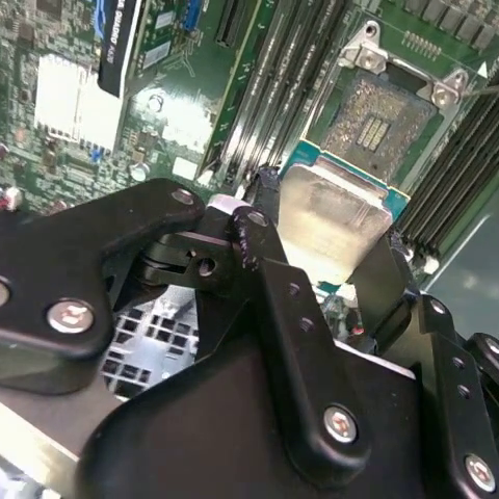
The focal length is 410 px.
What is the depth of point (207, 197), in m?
0.269
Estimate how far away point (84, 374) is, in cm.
6.0
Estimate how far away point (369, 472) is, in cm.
6.5
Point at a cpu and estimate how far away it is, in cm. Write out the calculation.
Position in the image: (333, 207)
Edges: (280, 189), (372, 246)
Size in pixels = √((372 - 280)² + (246 - 189)²) = 108 px
Physical size ≈ 4.0 cm
Distance from the camera = focal length × physical size / size in pixels = 410 × 4.0 / 108 = 15.2 cm
